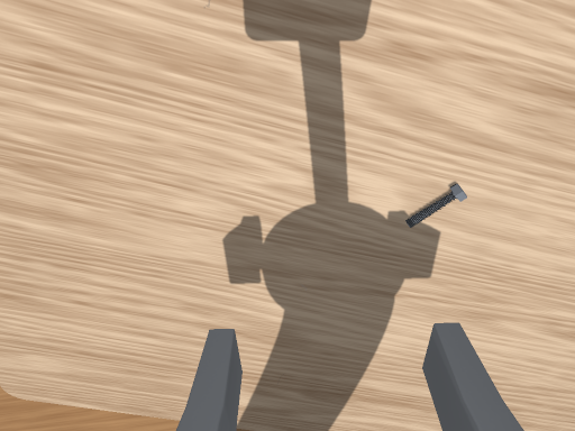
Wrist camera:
Input: From the tips of the fingers, how far is it to the surface at [571, 239]?
Options: 15.5 cm | 22.5 cm
Output: 15.5 cm
Input: would 20 cm of forward travel leave the gripper short of the surface at [566, 154]
Options: No | Yes
Output: No
Input: Is the bolt left or right of the gripper, and by how much?
Options: 5.6 cm to the right | 5.6 cm to the left
Output: 5.6 cm to the right
Input: The surface at [431, 246] sits on which side of the fingers, left or right?
Options: right | left
Output: right
Input: For the surface at [566, 154], what's the left/right correction for the gripper?
Options: 11.1 cm to the right | 11.1 cm to the left
Output: 11.1 cm to the right
